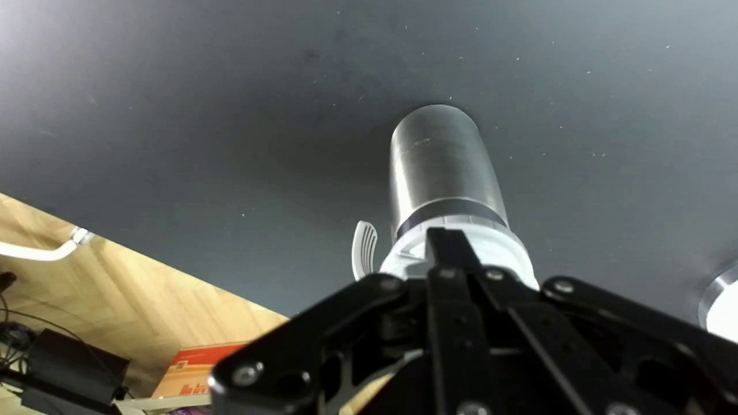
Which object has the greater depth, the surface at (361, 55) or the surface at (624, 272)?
the surface at (624, 272)
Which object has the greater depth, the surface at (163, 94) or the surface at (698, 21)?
the surface at (163, 94)
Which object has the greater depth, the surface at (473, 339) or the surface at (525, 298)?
the surface at (525, 298)
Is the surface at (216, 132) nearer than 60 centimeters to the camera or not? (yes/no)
yes
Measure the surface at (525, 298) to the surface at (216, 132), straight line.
approximately 43.2 centimeters
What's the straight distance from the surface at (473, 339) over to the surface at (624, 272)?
approximately 53.1 centimeters
